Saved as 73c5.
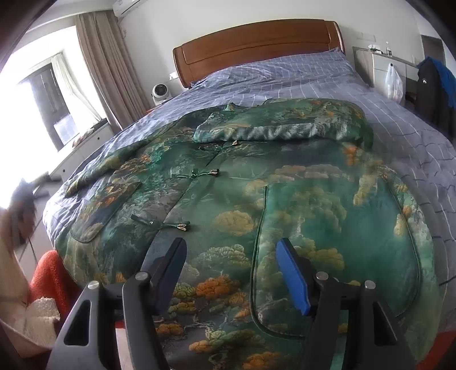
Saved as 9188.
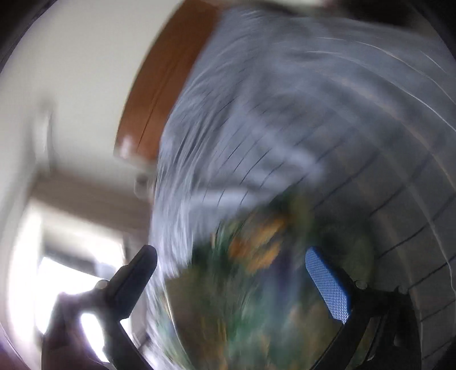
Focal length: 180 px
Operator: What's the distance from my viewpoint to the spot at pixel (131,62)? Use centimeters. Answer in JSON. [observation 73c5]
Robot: {"result_cm": 168.6}
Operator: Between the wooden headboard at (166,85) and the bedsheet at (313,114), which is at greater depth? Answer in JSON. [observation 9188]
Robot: {"result": "wooden headboard"}
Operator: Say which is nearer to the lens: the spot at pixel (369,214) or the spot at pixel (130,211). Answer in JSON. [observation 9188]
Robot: {"result": "spot at pixel (369,214)"}
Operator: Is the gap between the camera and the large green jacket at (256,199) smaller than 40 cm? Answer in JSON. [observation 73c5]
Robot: {"result": true}
